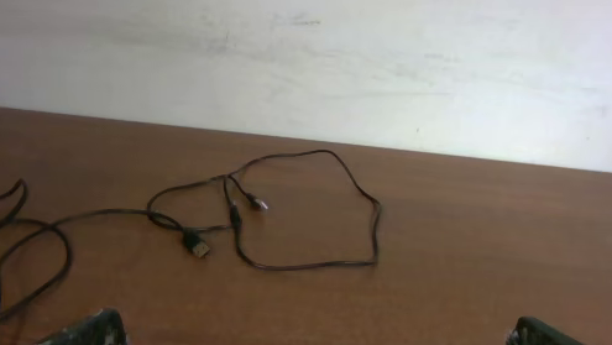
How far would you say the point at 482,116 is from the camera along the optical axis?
603mm

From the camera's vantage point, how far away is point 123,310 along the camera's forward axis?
1.021 ft

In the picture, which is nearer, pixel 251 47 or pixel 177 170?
pixel 177 170

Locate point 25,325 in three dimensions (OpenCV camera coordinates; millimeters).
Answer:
(-203, 111, 293)

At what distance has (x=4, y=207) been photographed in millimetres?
419

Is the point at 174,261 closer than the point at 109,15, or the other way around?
the point at 174,261

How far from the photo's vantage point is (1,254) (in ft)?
1.17

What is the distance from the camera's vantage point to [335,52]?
1.901 ft

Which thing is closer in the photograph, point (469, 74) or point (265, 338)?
point (265, 338)

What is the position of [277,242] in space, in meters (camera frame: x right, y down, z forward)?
(-0.028, 0.071, 0.401)

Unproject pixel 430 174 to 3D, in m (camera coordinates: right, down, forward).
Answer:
(0.178, 0.004, 0.563)

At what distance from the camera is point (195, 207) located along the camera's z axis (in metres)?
0.45

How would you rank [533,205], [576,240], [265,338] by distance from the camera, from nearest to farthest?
[265,338], [576,240], [533,205]

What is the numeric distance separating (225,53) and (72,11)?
0.22 m

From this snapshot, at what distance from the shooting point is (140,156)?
1.779ft

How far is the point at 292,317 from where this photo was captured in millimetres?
317

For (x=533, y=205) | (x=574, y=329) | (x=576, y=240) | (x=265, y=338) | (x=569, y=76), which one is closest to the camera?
(x=265, y=338)

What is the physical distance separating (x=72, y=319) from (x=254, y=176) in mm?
265

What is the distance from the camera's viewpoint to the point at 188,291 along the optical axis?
334 millimetres

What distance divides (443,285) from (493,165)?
1.057 ft

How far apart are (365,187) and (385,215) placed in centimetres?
6.4

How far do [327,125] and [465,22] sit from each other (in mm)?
242

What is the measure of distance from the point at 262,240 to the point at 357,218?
115 millimetres
